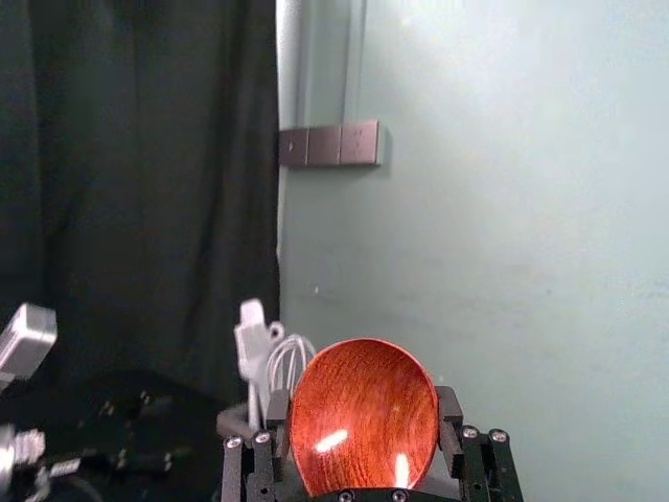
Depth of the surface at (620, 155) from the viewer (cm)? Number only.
66.1

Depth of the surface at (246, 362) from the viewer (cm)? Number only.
35.4

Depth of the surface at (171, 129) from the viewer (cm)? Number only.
84.9

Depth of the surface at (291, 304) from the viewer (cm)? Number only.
102.9

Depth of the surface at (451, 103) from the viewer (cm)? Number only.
80.0

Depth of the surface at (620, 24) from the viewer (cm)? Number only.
65.6

